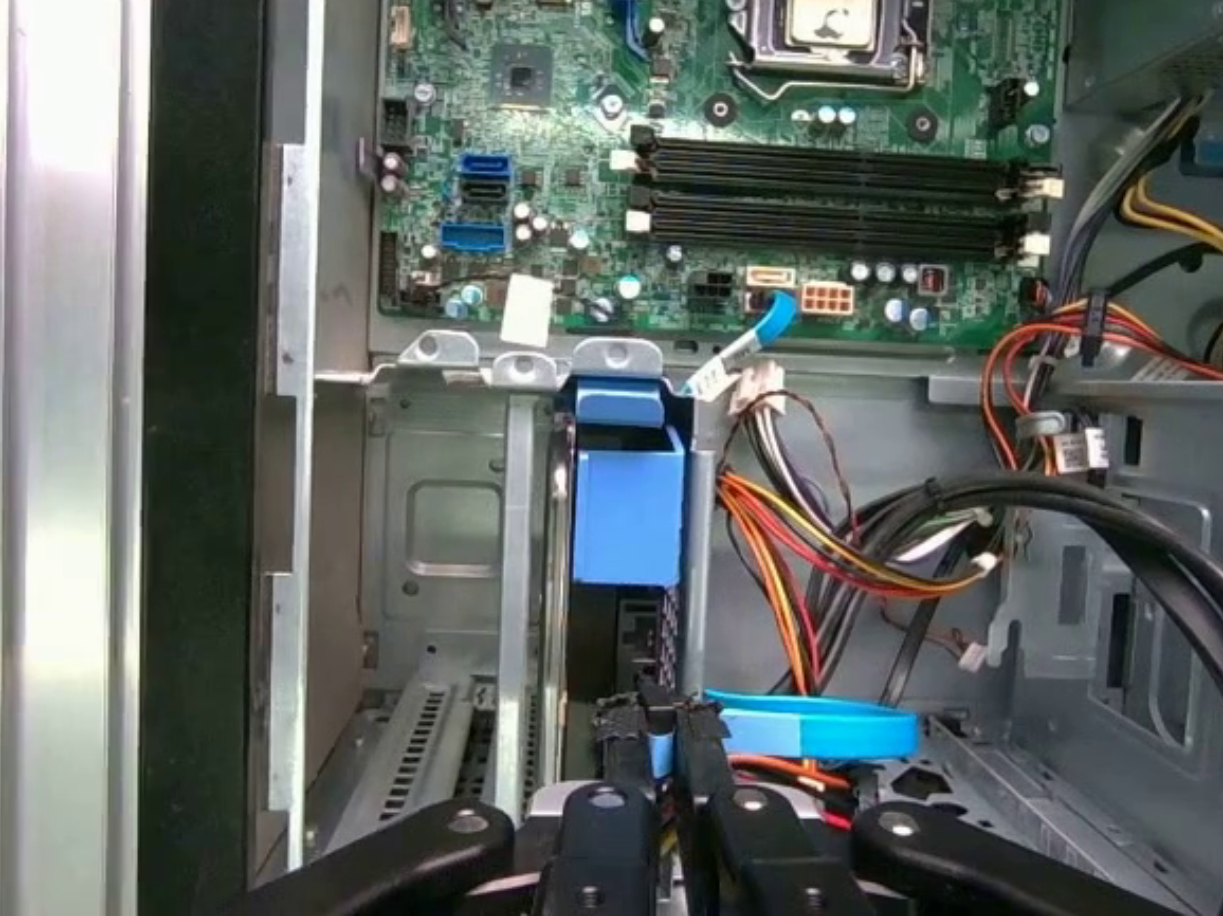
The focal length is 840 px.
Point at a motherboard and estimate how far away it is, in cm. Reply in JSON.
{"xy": [673, 111], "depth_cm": 30.2}
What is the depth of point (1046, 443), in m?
0.29
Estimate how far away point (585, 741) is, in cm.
17.1
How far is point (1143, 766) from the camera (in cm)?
25.6
